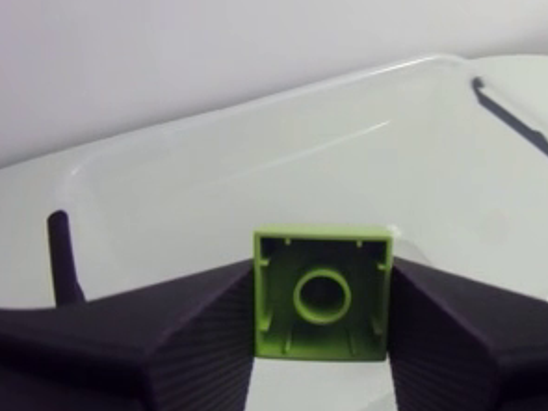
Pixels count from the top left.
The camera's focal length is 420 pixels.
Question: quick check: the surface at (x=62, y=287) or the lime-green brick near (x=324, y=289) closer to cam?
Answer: Pretty sure it's the lime-green brick near (x=324, y=289).

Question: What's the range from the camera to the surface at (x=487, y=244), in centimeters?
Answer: Roughly 37.0cm.

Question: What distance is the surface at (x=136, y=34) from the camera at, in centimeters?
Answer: The surface at (x=136, y=34) sits about 45.0cm away.

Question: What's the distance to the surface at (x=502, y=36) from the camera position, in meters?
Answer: About 0.625m.

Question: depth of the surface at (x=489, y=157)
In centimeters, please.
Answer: The camera is 27.5cm from the surface at (x=489, y=157).

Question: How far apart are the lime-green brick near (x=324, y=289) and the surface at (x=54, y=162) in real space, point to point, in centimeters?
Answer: My estimate is 50.2cm.

